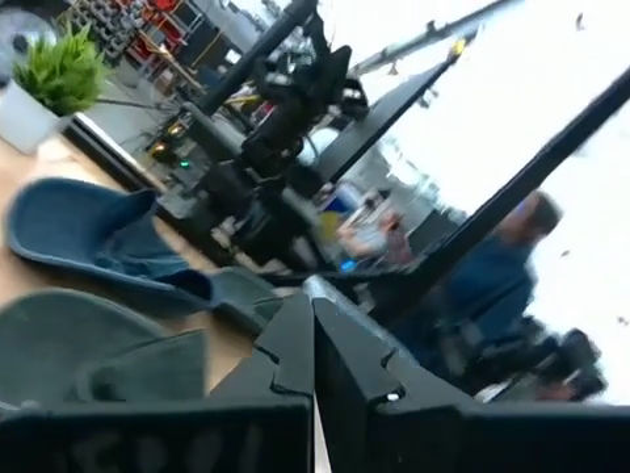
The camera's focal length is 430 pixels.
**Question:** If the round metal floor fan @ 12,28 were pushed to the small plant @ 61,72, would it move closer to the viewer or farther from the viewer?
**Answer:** Closer.

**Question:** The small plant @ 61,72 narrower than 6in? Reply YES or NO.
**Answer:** YES.

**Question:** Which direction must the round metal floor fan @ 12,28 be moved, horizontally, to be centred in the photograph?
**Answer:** Right.

